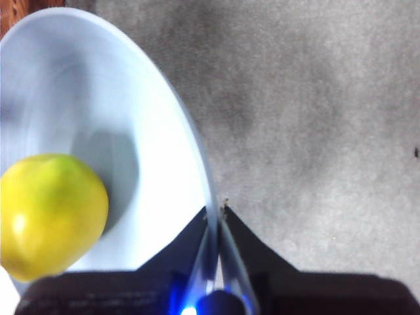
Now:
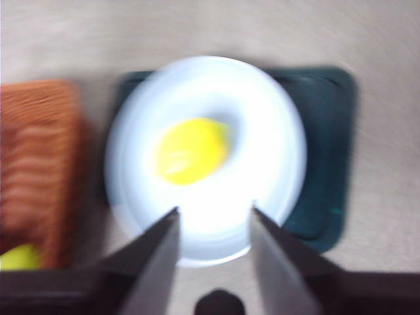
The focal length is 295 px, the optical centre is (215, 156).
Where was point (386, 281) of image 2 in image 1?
on the gripper
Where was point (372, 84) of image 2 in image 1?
out of view
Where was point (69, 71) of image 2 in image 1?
out of view
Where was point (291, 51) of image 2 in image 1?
out of view
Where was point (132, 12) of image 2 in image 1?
out of view
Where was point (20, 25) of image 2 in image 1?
out of view
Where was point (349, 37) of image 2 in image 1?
out of view
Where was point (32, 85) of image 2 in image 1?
out of view
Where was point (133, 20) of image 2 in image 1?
out of view
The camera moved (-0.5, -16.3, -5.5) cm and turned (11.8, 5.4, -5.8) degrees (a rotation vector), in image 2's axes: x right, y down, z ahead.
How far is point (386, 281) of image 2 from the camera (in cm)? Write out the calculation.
Match in image 1: it moves with the camera, so can't triangulate
Estimated depth: about 5.6 cm
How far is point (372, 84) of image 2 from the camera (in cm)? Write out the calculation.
Match in image 1: out of view, so can't triangulate
Estimated depth: about 25.1 cm
